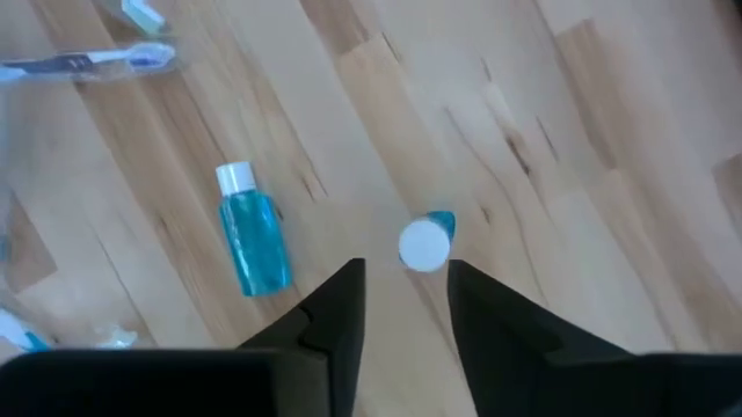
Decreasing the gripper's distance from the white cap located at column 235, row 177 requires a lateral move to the left.
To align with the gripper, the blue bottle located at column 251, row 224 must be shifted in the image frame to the right.
